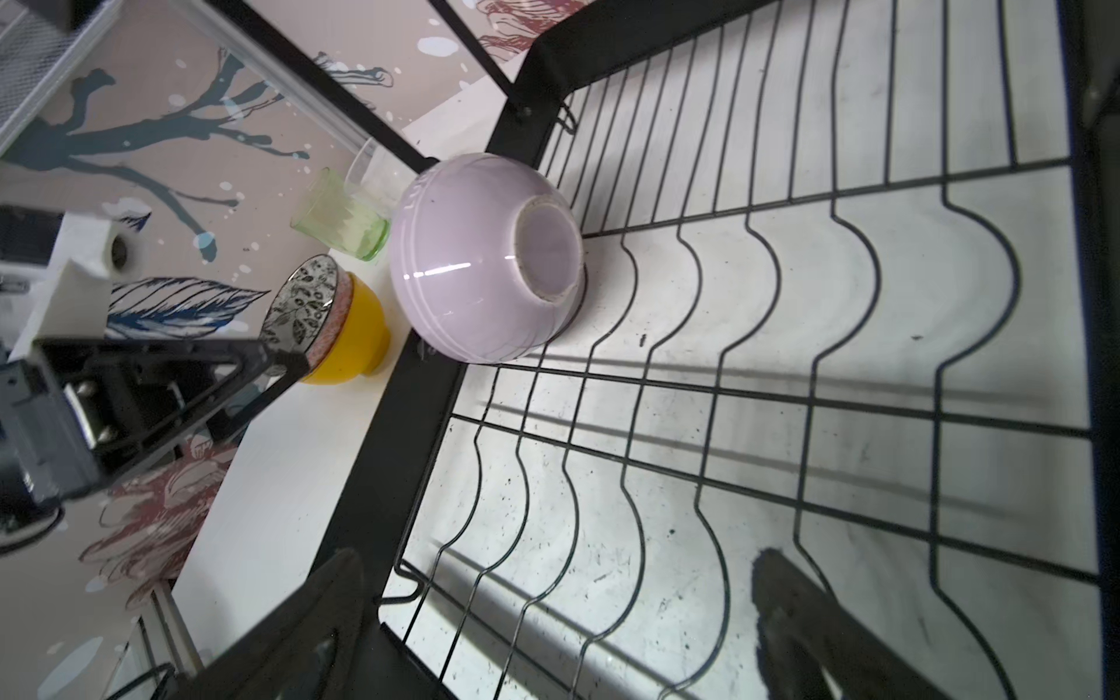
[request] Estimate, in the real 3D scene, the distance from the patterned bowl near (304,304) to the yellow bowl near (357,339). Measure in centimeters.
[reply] 10.0 centimeters
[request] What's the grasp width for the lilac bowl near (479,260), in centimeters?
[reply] 10.0 centimeters
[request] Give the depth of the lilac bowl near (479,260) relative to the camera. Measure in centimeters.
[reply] 18.4 centimeters
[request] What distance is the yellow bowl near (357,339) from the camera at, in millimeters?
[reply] 370 millimeters
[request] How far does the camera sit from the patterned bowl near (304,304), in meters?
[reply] 0.416 meters
